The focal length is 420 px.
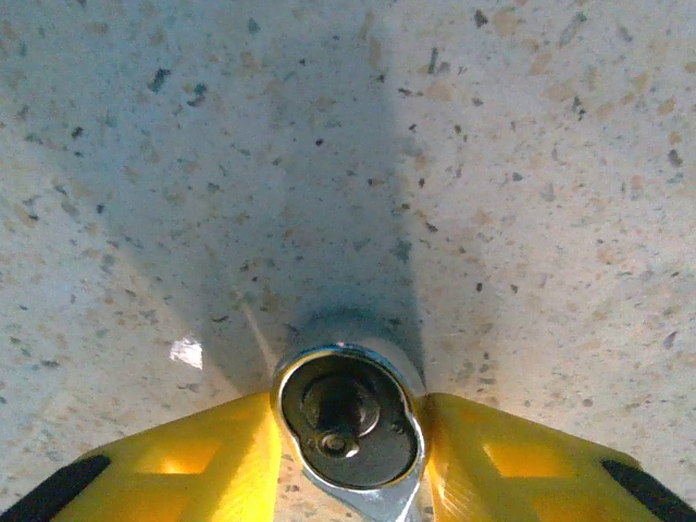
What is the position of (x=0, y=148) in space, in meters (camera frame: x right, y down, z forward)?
(-0.062, -0.020, 0.075)

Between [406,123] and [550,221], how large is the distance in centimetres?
3.3

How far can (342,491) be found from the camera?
88mm

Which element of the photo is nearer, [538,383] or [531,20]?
[531,20]

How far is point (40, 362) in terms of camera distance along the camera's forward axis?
90mm

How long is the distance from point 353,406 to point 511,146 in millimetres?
54

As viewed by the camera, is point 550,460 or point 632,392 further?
point 632,392

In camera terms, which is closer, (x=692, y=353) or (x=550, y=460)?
(x=550, y=460)

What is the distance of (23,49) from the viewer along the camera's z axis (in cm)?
7.0

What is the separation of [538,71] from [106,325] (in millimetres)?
95

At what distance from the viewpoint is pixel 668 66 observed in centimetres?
7.0

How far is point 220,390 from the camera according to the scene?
0.09 meters

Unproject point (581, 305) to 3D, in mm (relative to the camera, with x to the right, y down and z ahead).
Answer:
(47, 9, 85)

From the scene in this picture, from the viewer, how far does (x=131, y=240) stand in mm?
81

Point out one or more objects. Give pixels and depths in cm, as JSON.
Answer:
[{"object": "red-handled ratchet", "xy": [346, 402], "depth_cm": 7.6}]

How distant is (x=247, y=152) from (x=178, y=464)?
0.183 ft

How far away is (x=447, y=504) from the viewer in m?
0.07

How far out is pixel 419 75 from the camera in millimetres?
71
